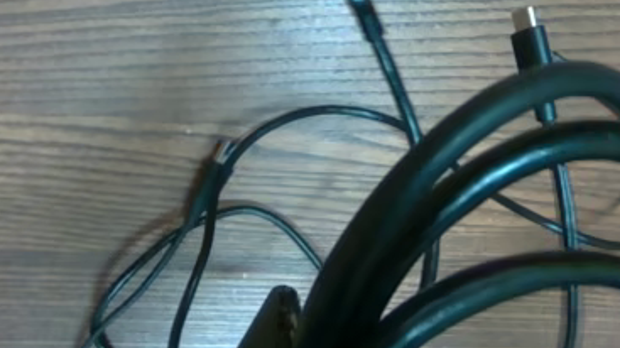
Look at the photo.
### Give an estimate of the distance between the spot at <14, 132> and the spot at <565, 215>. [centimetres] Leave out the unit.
31.8

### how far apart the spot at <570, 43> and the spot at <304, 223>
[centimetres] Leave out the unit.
19.3

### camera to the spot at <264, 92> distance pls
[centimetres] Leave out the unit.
30.1

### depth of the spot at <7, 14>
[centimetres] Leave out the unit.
27.4

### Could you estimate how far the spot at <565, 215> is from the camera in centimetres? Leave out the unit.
33.8

